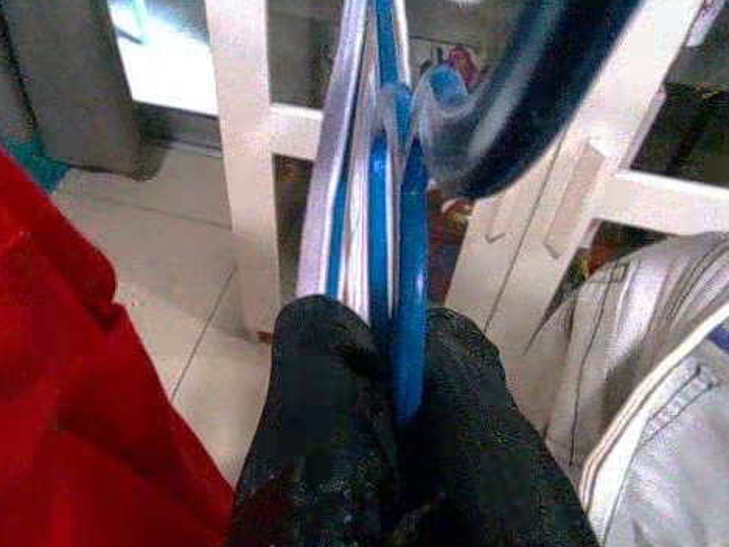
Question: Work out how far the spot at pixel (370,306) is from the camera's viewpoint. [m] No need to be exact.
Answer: 0.08

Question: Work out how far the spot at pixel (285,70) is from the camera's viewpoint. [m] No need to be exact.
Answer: 0.73

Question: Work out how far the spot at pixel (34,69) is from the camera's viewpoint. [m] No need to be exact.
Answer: 1.12

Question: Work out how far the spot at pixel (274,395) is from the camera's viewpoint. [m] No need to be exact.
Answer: 0.07

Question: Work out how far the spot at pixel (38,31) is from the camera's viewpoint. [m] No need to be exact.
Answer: 1.05

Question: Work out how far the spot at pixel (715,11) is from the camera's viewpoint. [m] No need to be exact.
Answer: 0.63

